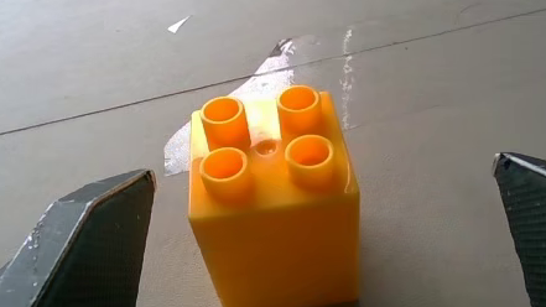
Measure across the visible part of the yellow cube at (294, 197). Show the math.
Actual size ≈ 3.2 cm
Edge pixels: (188, 214), (358, 188)
Size in pixels = √((358 − 188)² + (214 − 188)²) = 172 px
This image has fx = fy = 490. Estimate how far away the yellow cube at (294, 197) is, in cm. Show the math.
Distance from the camera = focal length × actual size / size in pixels = 490 × 3.2 / 172 = 9.1 cm
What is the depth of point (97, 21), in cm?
23.2
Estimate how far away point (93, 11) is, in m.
0.241
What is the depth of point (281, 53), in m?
0.192
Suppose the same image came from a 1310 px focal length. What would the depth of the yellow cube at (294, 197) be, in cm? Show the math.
Distance from the camera = focal length × actual size / size in pixels = 1310 × 3.2 / 172 = 24.4 cm
